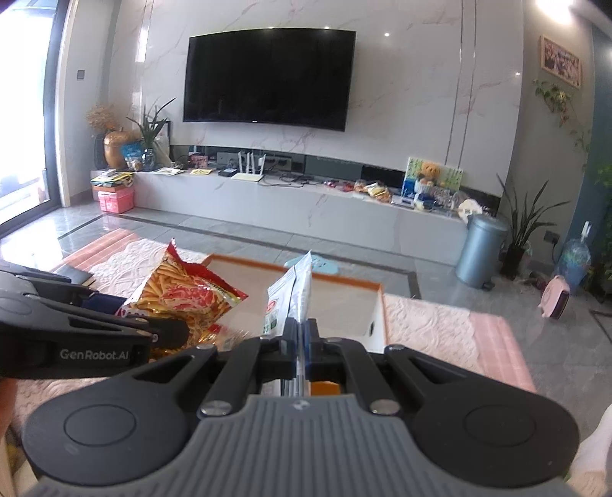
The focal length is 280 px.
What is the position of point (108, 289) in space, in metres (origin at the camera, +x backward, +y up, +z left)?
(-0.534, -0.070, 0.434)

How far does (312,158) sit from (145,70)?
5.584 ft

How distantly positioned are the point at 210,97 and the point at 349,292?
1.910 metres

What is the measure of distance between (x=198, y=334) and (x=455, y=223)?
177.0cm

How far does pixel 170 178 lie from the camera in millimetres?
1923

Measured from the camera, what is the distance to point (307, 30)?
4.617 feet

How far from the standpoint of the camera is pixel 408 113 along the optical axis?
5.285 ft

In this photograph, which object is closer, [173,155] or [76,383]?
[76,383]

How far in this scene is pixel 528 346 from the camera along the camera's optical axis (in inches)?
41.41

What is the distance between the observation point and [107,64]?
71.49 inches

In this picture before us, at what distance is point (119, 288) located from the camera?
1.788 feet

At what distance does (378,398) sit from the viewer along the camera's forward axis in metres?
0.060

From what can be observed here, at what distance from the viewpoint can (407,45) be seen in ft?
4.564

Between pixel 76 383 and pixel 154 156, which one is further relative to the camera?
pixel 154 156

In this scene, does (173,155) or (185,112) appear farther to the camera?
(173,155)

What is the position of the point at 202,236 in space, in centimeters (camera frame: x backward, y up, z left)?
(-176.1, 14.0, 63.8)

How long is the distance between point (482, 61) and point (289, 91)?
1356mm

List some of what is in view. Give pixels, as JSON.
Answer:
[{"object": "thin white packet", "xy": [295, 294]}]
